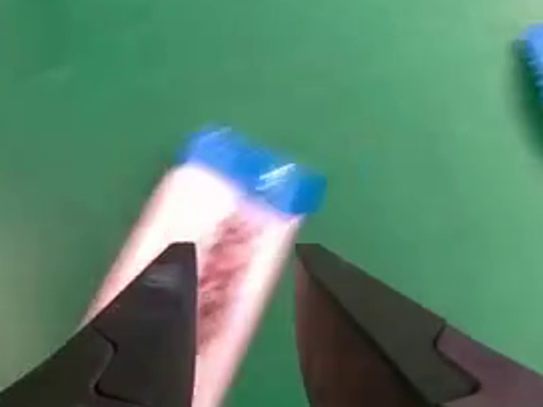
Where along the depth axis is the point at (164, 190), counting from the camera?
0.141 m
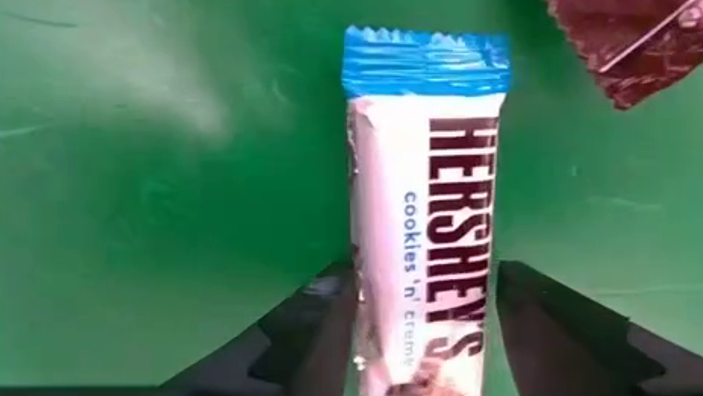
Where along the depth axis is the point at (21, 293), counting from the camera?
0.111 m
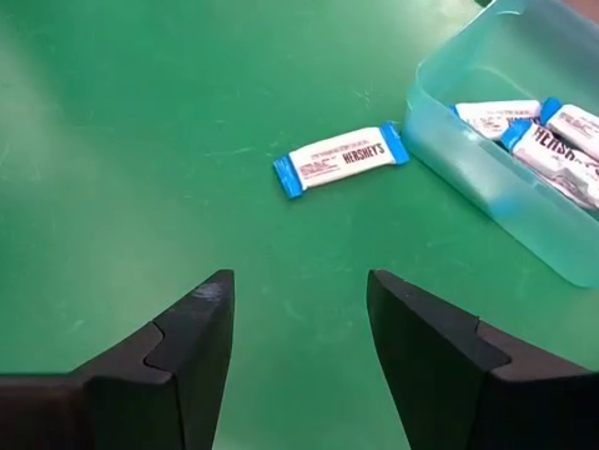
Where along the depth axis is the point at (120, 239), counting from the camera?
0.272 m
